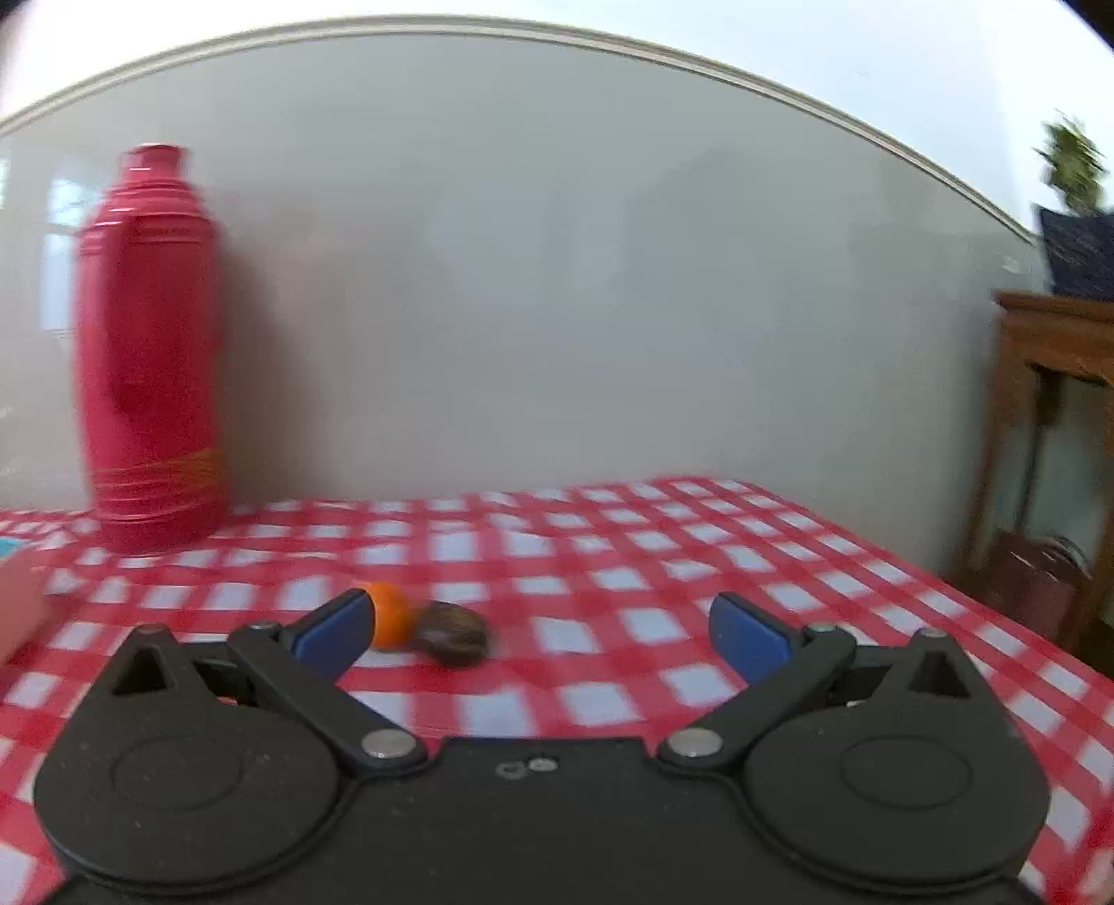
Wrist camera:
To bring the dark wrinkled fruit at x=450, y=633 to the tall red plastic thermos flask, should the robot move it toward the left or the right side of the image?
left
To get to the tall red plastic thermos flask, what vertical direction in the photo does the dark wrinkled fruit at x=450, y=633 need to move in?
up
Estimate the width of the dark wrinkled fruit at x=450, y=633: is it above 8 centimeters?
No
